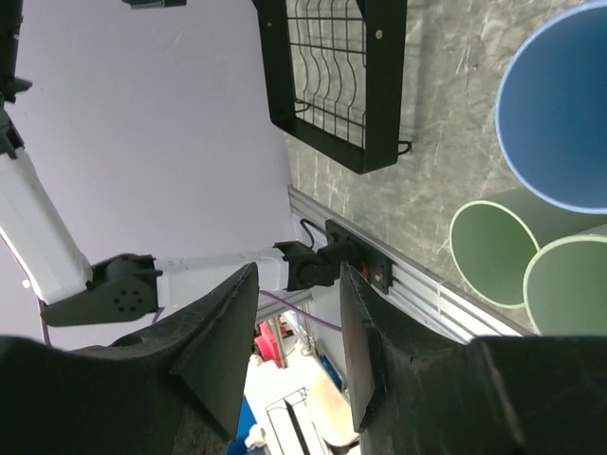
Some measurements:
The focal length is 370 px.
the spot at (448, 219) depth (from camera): 43.9 cm.
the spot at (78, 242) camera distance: 73.7 cm.
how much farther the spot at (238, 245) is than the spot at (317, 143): 34.0 cm.
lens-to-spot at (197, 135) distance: 76.5 cm.
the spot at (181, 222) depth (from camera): 81.5 cm.
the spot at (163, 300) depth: 49.8 cm.
